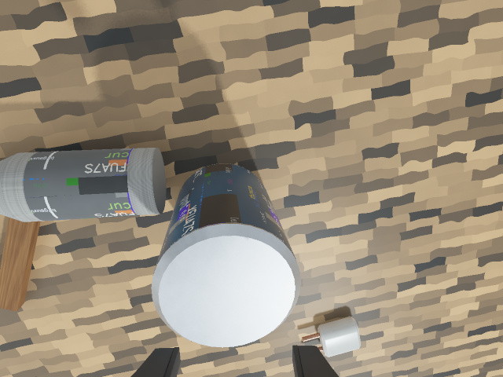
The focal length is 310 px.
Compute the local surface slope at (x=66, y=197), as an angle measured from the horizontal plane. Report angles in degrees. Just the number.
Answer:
0
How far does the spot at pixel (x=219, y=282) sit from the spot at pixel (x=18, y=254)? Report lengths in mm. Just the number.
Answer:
188
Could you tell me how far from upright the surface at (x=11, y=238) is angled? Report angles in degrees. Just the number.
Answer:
90
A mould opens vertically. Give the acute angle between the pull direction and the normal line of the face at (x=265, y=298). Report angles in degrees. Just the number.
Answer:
0
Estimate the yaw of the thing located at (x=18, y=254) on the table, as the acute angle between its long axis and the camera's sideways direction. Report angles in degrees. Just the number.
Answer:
68
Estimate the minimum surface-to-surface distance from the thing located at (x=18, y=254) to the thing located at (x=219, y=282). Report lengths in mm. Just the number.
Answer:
103
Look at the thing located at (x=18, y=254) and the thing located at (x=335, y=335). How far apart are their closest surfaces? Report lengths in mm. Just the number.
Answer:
250
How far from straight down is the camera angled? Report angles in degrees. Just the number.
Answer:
21
